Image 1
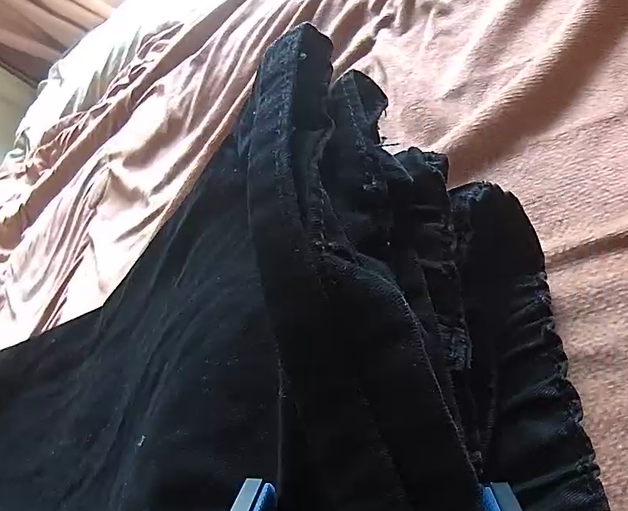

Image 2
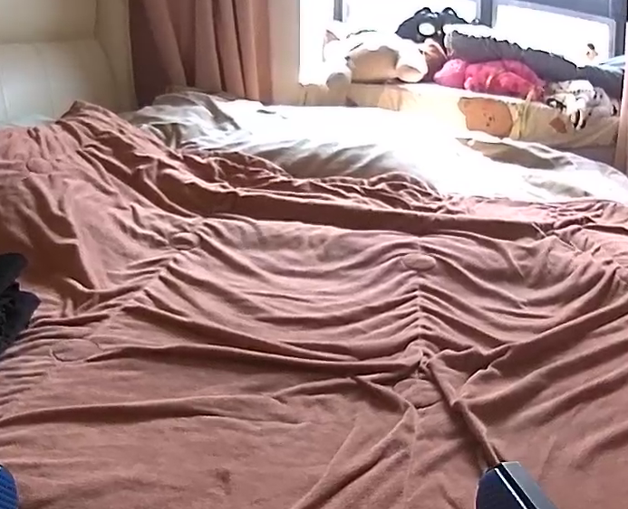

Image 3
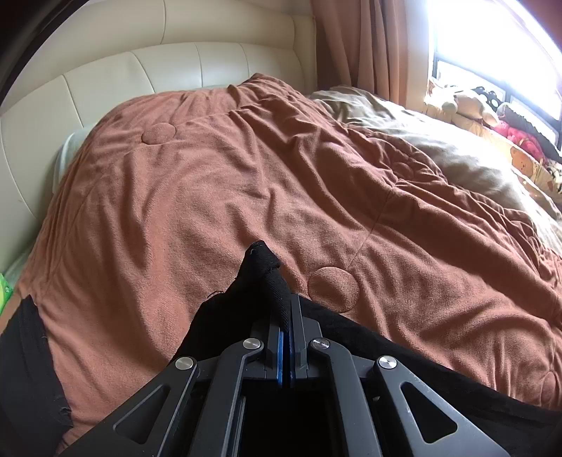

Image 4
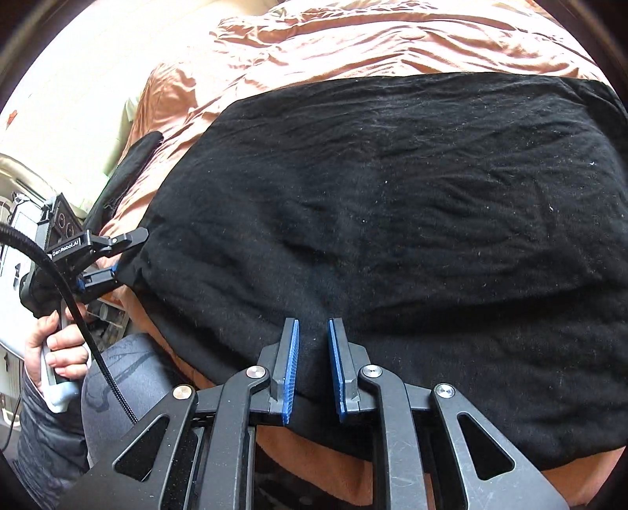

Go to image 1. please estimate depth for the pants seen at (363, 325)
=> About 114 mm
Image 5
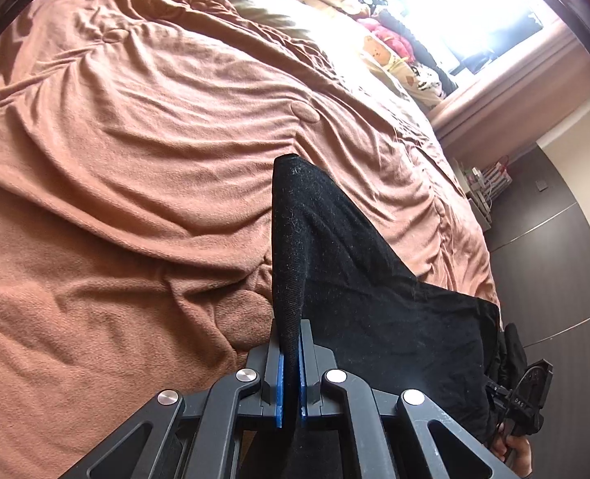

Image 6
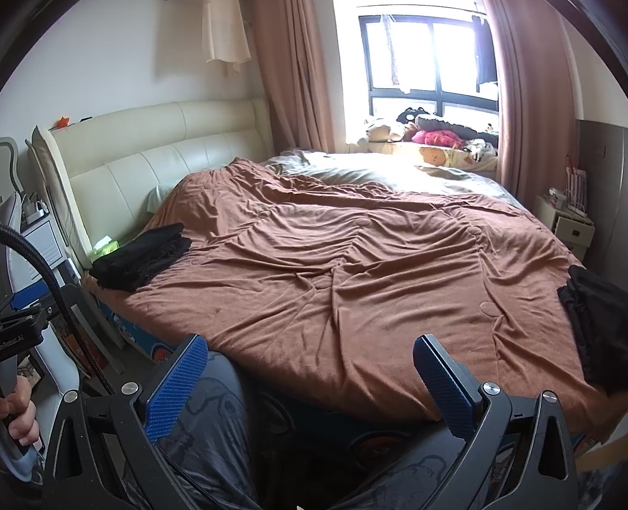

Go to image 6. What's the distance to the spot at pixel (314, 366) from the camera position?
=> About 299 mm
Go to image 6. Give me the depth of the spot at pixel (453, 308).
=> About 343 mm
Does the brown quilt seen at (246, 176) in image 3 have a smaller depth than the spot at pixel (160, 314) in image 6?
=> Yes
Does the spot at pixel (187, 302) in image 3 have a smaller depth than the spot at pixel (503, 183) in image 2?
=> Yes
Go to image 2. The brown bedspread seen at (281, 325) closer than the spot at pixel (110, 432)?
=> No
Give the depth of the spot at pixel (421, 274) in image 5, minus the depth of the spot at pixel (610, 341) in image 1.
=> 242 mm
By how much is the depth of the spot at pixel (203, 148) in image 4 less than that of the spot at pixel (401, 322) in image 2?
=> 504 mm
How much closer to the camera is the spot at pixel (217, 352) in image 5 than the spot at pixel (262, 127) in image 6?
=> 1685 mm
